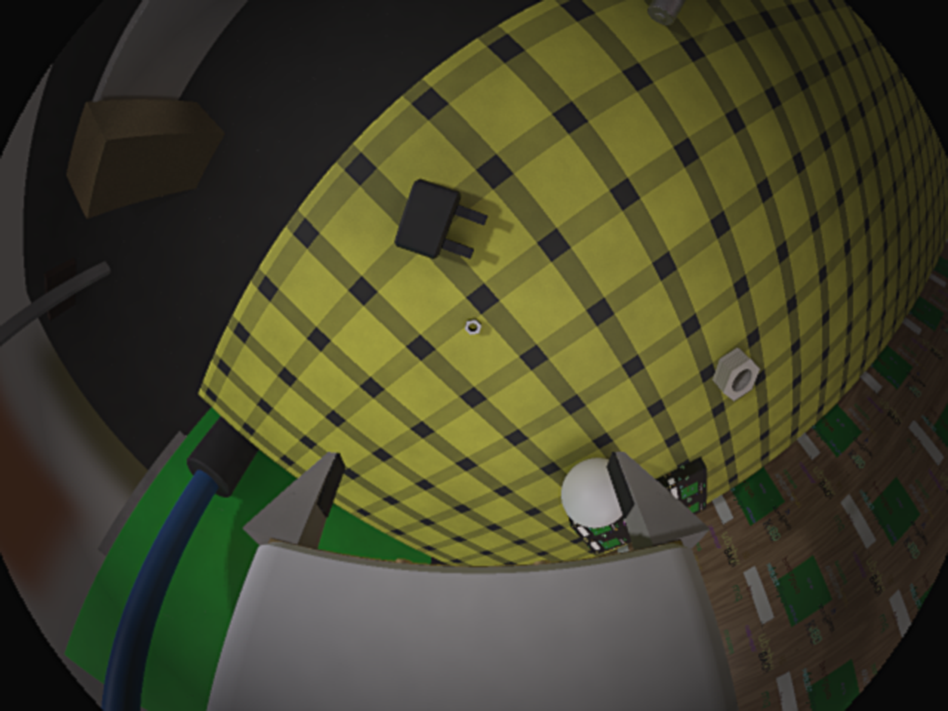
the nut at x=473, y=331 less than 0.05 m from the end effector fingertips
Nope
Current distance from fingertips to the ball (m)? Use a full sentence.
From the end effector fingertips to the ball it is 0.172 m.
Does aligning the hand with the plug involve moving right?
Nope
